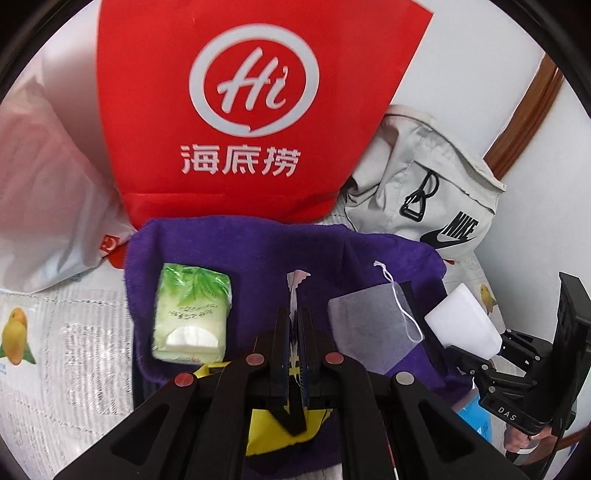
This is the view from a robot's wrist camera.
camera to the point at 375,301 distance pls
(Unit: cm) 21.9 centimetres
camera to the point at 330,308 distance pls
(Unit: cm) 19.9 centimetres
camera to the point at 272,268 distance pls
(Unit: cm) 20.8 centimetres
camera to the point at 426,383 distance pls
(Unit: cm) 18.7 centimetres
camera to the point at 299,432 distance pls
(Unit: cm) 12.9 centimetres
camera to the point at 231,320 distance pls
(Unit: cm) 18.2 centimetres
